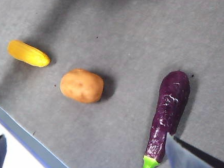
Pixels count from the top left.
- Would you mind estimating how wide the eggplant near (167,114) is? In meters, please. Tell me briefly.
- The eggplant near (167,114) is roughly 0.037 m across.
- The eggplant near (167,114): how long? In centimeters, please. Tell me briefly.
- Measured end to end, the eggplant near (167,114) is approximately 15.2 cm.
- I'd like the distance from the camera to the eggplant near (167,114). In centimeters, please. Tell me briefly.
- Measured from the camera, the eggplant near (167,114) is 35.1 cm away.
